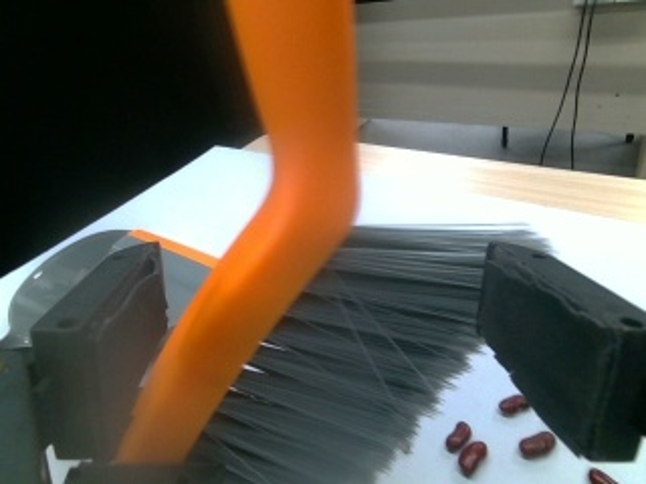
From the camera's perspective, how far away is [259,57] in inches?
3.08

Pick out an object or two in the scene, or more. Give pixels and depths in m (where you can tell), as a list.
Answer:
- bristles (390,323)
- orange handle (289,152): 0.083 m

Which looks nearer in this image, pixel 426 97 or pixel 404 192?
pixel 404 192

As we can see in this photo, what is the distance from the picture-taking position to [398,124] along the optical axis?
6.931 ft

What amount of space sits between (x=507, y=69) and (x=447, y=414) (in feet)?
4.313

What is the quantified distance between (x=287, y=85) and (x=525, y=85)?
1425 mm

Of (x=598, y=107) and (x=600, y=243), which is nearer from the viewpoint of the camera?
(x=600, y=243)

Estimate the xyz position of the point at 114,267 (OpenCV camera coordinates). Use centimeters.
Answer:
(-4.3, 0.5, 8.7)

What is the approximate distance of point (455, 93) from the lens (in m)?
1.436

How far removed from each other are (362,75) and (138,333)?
5.317 feet

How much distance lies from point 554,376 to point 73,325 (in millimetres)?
83

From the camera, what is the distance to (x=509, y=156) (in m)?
1.730

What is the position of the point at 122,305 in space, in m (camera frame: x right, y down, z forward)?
(-0.036, 0.011, 0.076)

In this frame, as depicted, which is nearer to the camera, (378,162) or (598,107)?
(378,162)

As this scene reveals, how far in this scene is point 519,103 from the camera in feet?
4.414

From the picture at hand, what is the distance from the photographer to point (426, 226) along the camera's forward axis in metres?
0.361

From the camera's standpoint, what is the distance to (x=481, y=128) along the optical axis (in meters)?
1.947

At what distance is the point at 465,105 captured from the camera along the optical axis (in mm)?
1439
